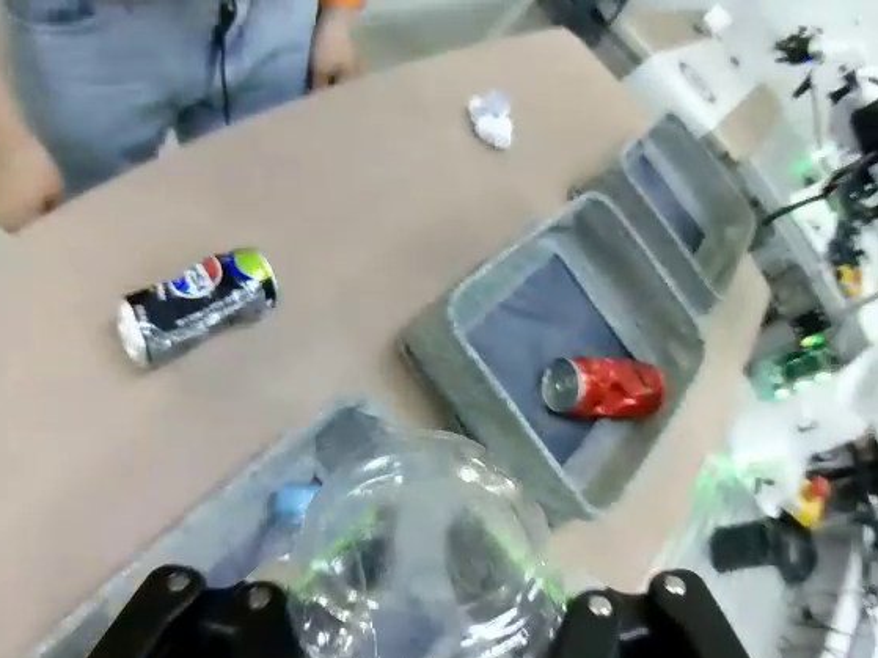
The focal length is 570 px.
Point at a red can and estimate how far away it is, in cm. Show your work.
Pixel: (585, 388)
Edges: (603, 358), (603, 416)
Apparent size = 416 − 358 = 58 px
Actual size ≈ 6.1 cm
Distance = focal length × actual size ÷ apparent size = 570 × 6.1 ÷ 58 = 59.9 cm
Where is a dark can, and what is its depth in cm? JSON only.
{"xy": [167, 318], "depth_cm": 40.5}
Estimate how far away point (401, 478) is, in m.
0.13
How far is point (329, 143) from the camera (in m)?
0.61
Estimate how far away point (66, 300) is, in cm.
41.3
